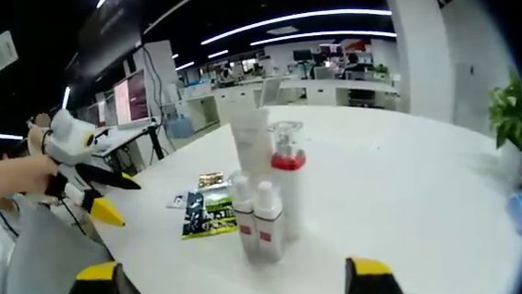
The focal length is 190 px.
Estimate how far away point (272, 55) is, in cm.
464.2
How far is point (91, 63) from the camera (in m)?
0.63
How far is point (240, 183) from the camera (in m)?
0.22
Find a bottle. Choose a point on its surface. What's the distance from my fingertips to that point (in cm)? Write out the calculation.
Where the fingertips would meet: at (249, 255), depth ≈ 12.8 cm
Bottle: at (269, 218), depth ≈ 20.4 cm
Forward = object depth - fingertip depth = 20.4 - 12.8 = 7.6 cm
Right of the fingertips ≈ 2.7 cm
Down from the fingertips ≈ -0.9 cm
Distance = sqrt(forward^2 + right^2 + down^2) = sqrt(7.6^2 + 2.7^2 + (-0.9)^2) = 8.1 cm
